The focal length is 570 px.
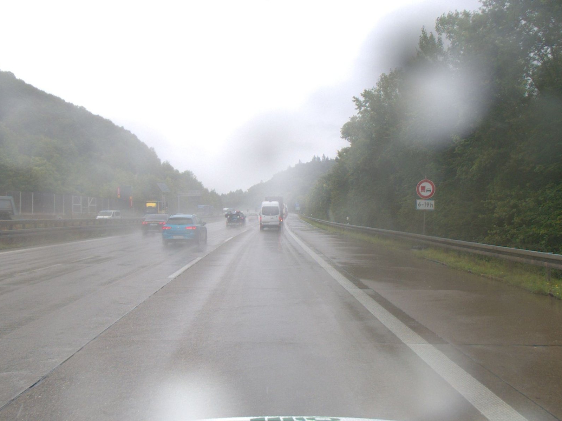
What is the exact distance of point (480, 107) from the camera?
22.6 metres

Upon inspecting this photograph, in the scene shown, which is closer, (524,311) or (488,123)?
(524,311)

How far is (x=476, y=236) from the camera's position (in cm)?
2651

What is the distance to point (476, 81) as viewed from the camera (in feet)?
74.3

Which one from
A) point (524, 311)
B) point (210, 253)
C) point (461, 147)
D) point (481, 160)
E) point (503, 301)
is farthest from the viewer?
point (461, 147)

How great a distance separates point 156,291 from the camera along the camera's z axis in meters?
11.0

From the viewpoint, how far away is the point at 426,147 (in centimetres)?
3140

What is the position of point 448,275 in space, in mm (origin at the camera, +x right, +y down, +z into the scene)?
(6650, 2477, 22735)

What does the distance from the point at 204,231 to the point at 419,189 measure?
9.24m

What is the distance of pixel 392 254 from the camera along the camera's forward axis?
2328 centimetres

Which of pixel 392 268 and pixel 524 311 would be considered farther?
pixel 392 268

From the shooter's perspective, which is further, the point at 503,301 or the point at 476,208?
the point at 476,208

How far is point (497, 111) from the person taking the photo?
74.0ft

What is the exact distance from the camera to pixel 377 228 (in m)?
23.4

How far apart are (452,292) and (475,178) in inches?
171

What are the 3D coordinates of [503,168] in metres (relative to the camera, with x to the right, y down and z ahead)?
(9.43, -1.69, 24.29)

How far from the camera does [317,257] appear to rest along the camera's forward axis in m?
19.6

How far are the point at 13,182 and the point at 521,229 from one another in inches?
788

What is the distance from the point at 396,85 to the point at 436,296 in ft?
81.9

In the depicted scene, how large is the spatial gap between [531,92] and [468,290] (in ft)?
25.4

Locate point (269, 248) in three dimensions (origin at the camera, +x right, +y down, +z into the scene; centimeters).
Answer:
(-105, 332, 5181)

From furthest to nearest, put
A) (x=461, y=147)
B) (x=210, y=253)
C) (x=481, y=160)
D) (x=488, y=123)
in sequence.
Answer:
(x=461, y=147), (x=481, y=160), (x=488, y=123), (x=210, y=253)

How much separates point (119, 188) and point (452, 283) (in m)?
33.4
